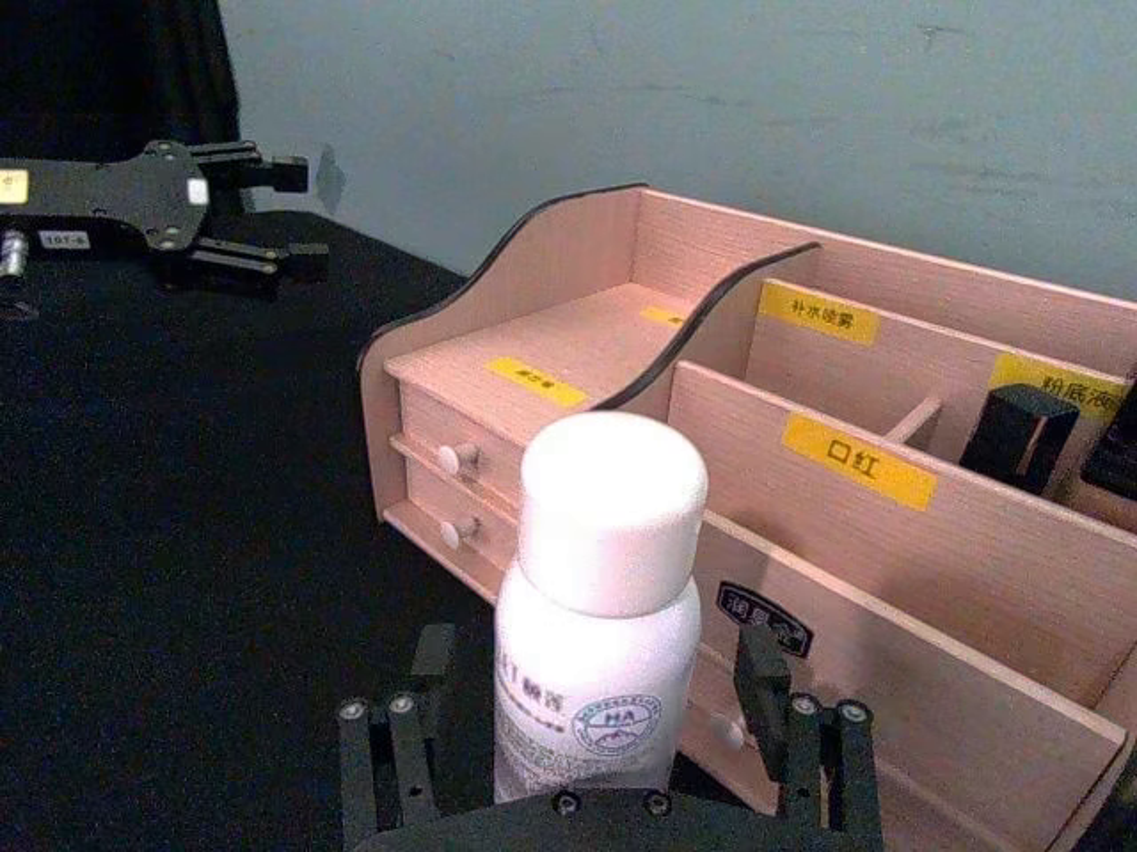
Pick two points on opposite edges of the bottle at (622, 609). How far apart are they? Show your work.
Actual size ≈ 4.1 cm
Edges: (498, 604), (699, 613)
Size in the image = √((699 − 498)² + (613 − 604)²) = 201 px
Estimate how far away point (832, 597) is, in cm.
18.4
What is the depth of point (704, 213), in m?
0.36
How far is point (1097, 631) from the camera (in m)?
0.19
